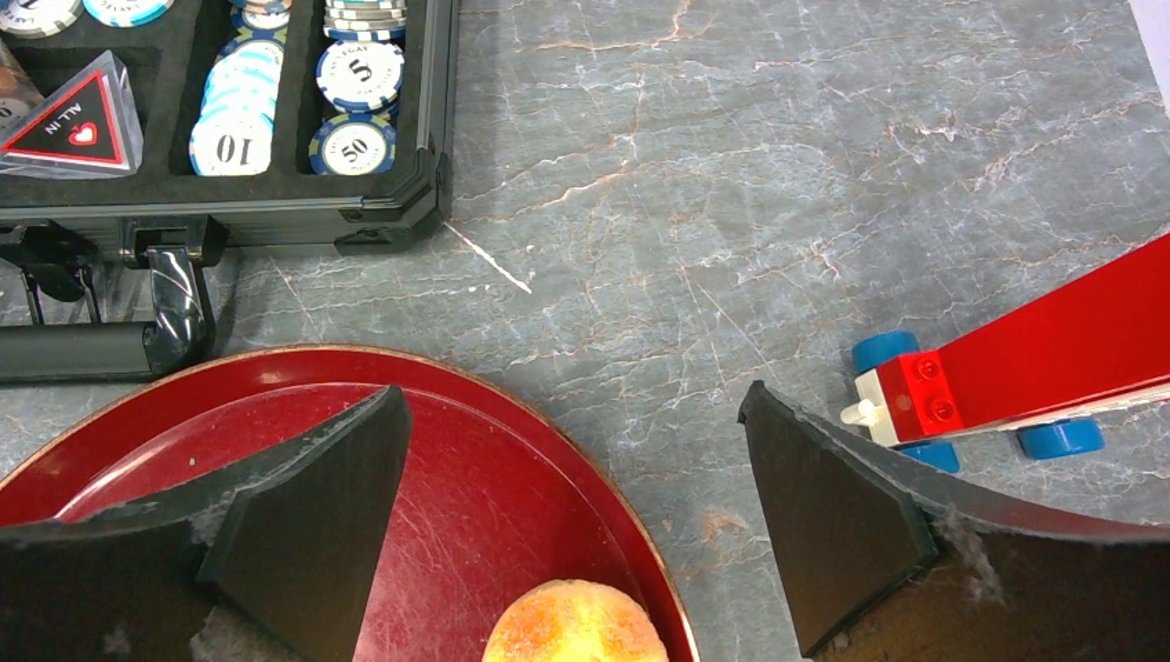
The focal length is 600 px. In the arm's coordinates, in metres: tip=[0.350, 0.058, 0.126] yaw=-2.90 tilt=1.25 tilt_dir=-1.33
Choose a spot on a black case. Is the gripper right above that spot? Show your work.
Black case: pixel (156, 219)
Spot straight below the gripper: (572, 458)
Error right in the image: about -0.169 m
Error up in the image: about 0.090 m
Image right, in the arm's axes = (cos(yaw), sin(yaw)) = (cos(-2.90), sin(-2.90)) = (-0.971, -0.239)
Image up, in the arm's axes = (-sin(yaw), cos(yaw)) = (0.239, -0.971)
Move = error right * image right + error up * image up = -0.169 * (-0.971, -0.239) + 0.090 * (0.239, -0.971) = (0.186, -0.047) m
New position = tip + move = (0.350, 0.058) + (0.186, -0.047) = (0.536, 0.011) m
Length of the move = sqrt(0.186^2 + (-0.047)^2) = 0.192 m
Lined up (within 0.02 m)? 0.192 >= 0.02, so no
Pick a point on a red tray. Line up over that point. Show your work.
Red tray: pixel (513, 517)
Spot straight below the gripper: (572, 458)
Error right in the image: about -0.024 m
Error up in the image: about -0.021 m
Image right, in the arm's axes = (cos(yaw), sin(yaw)) = (cos(-2.90), sin(-2.90)) = (-0.971, -0.239)
Image up, in the arm's axes = (-sin(yaw), cos(yaw)) = (0.239, -0.971)
Move = error right * image right + error up * image up = -0.024 * (-0.971, -0.239) + (-0.021) * (0.239, -0.971) = (0.018, 0.026) m
New position = tip + move = (0.350, 0.058) + (0.018, 0.026) = (0.368, 0.084) m
Length of the move = sqrt(0.018^2 + 0.026^2) = 0.032 m
Lined up before moving (within 0.02 m)? 0.032 >= 0.02, so no
